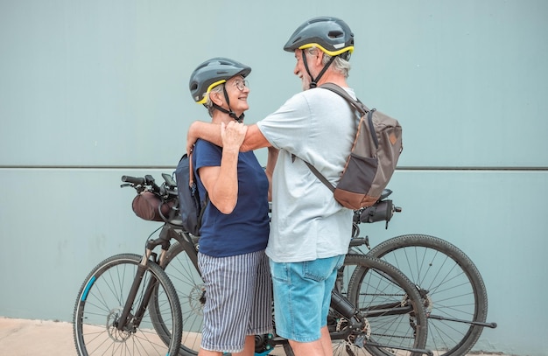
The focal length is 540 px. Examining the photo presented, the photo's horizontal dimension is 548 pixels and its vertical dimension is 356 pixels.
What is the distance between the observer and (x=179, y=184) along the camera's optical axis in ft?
8.64

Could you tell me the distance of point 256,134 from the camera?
7.54 feet

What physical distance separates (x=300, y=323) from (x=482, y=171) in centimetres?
200

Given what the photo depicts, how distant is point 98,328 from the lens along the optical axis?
4332mm

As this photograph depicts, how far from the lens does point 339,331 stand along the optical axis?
314 cm

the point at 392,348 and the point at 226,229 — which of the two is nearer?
the point at 226,229

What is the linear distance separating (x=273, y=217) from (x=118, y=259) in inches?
53.8

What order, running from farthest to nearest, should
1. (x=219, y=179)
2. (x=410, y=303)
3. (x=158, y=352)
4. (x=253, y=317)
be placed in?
(x=158, y=352)
(x=410, y=303)
(x=253, y=317)
(x=219, y=179)

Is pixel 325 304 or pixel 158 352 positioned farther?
pixel 158 352

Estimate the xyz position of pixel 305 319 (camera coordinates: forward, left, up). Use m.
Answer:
(2.34, -0.13, -0.62)

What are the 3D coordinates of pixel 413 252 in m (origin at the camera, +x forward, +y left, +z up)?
(3.83, -0.99, -0.53)

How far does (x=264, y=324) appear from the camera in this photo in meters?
2.80

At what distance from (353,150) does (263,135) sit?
0.39 metres

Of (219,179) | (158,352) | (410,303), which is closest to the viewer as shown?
(219,179)

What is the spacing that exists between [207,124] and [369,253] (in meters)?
1.50

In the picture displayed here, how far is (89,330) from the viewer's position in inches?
169

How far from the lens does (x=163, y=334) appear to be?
3645mm

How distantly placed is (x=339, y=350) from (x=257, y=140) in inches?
83.7

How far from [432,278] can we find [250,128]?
2136 millimetres

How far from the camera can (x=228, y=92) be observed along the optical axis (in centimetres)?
264

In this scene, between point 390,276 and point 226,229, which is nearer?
point 226,229

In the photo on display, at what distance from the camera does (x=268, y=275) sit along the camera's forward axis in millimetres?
2748

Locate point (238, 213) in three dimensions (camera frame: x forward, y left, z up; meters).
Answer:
(2.54, 0.17, -0.17)
